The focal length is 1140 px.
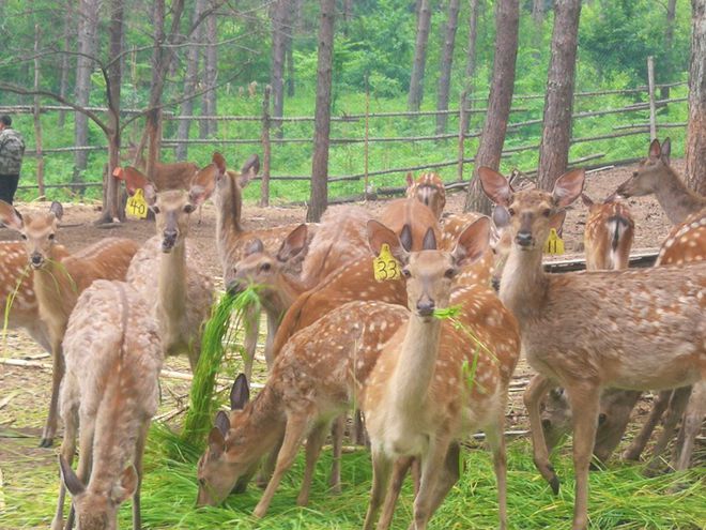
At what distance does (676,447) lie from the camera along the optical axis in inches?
254

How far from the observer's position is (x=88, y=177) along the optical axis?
85.7 ft

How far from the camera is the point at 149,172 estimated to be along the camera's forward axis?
645 inches

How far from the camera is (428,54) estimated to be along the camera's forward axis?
3862 centimetres

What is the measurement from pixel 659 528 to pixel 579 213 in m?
11.4

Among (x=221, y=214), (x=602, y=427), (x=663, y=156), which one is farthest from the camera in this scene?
(x=663, y=156)

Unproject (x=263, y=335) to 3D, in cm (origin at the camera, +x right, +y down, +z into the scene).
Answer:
(-75, 59, 958)

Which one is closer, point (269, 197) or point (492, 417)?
point (492, 417)

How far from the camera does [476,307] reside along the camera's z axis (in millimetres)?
5727

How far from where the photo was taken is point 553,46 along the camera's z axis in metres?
12.3

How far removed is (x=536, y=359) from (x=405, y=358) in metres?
1.51

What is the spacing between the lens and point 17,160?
1509 cm

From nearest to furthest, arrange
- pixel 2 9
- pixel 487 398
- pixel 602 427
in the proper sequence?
pixel 487 398, pixel 602 427, pixel 2 9

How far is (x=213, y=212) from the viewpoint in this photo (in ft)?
60.8

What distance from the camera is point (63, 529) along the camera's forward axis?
5633 mm

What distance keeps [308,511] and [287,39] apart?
95.9 ft

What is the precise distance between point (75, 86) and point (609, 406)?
29.6 m

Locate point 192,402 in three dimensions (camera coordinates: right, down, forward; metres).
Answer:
(-0.92, 0.78, 6.54)

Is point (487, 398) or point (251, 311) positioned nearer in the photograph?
point (487, 398)

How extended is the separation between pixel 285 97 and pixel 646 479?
31634 mm

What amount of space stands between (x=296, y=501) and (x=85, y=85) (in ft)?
72.7

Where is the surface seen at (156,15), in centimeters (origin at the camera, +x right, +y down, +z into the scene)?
(-263, -334, 1530)

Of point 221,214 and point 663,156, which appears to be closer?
point 221,214
